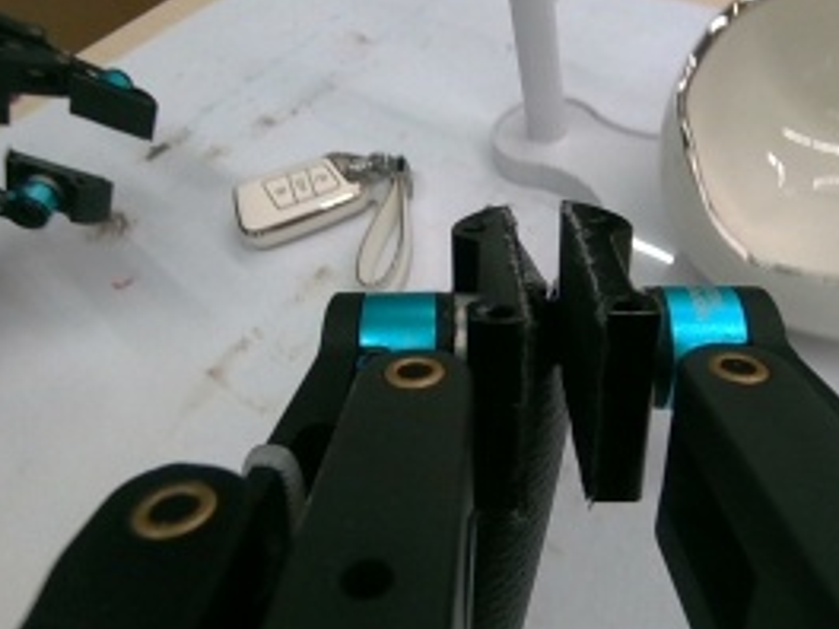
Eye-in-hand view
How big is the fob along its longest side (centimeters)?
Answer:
6 cm.
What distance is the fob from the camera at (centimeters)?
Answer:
35 cm.
